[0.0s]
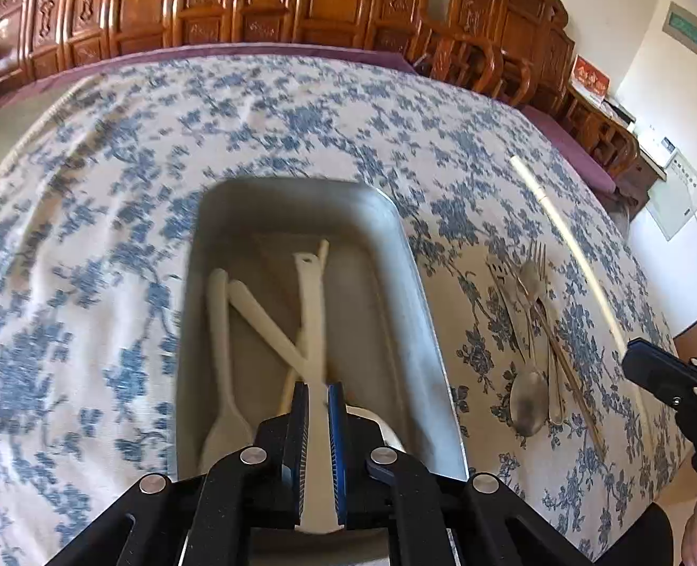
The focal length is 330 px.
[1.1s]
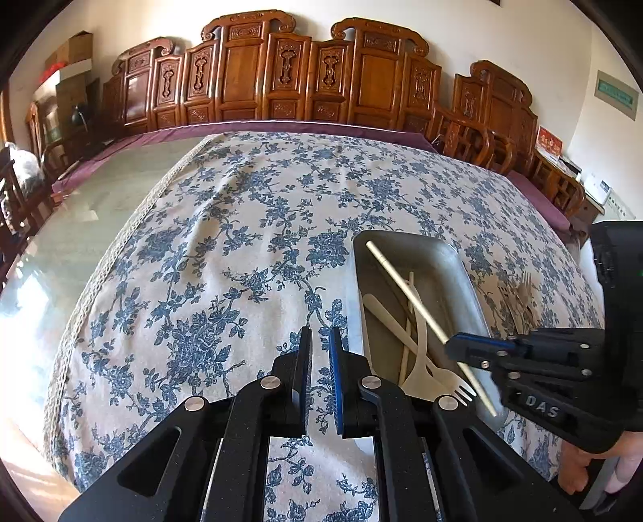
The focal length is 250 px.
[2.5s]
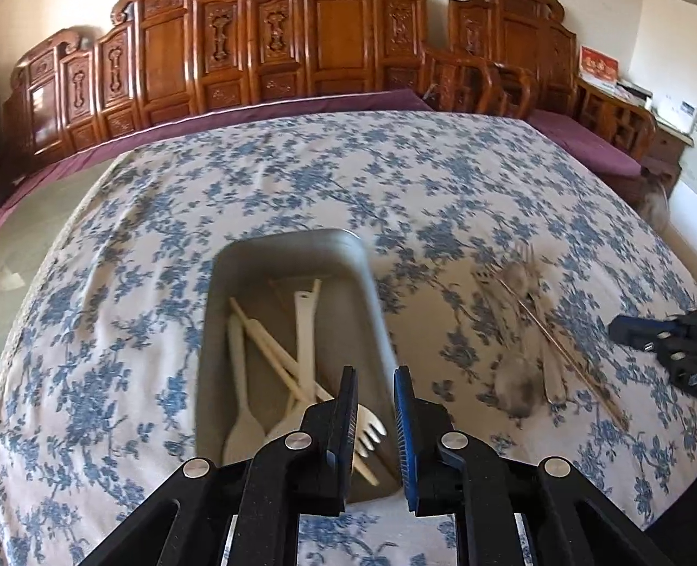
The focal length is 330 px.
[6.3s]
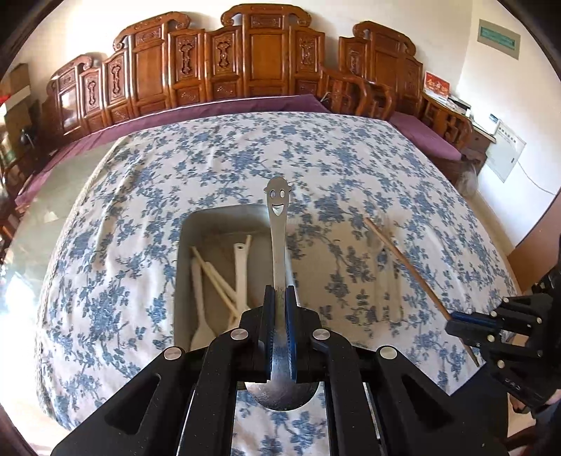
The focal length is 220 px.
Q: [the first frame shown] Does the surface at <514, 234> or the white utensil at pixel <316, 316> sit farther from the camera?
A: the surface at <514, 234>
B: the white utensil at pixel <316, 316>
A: A
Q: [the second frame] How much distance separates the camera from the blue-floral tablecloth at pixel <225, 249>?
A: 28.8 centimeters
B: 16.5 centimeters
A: A
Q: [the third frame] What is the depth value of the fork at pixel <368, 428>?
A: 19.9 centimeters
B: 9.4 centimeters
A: A
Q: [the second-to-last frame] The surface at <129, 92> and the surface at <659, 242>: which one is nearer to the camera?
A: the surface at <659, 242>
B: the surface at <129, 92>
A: A
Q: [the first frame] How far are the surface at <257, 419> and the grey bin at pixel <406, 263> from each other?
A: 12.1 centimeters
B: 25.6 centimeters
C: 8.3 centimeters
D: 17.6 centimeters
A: A
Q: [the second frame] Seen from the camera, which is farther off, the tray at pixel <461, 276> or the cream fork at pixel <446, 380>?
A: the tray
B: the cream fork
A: A
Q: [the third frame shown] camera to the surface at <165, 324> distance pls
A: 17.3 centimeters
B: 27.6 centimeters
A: B
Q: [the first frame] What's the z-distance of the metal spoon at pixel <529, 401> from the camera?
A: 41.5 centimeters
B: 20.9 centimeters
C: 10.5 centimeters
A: B
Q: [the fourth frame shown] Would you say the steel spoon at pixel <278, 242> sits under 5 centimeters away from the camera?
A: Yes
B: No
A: B
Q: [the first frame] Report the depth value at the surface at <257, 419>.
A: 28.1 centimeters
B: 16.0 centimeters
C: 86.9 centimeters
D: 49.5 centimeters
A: B
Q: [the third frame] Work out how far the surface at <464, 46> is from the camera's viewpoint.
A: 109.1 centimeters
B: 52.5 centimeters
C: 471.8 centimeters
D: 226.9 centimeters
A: A
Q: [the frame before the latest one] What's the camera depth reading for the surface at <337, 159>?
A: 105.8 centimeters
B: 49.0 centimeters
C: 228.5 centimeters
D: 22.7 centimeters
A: B
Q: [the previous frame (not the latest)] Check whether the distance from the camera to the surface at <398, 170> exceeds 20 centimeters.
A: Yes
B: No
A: A
